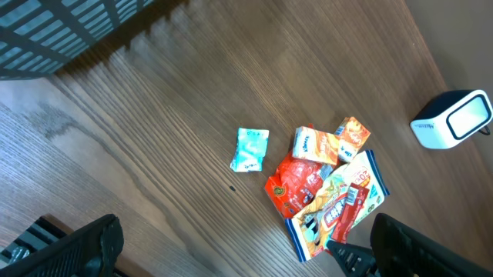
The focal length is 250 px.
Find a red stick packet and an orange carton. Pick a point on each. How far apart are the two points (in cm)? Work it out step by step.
Red stick packet: pixel (358, 191), depth ≈ 47.5 cm
Orange carton: pixel (353, 133), depth ≈ 46.8 cm
Offset in the image plane ≈ 11.2 cm
Depth offset = 47.5 − 46.8 = 0.7 cm
Distance = √(offset in the image plane² + depth offset²) = √(11.2² + 0.7²) = 11.2 cm
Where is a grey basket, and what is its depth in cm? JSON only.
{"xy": [50, 28], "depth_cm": 20.3}
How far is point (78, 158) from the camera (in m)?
0.352
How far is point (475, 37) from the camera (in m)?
0.479
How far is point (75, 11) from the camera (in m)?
0.205
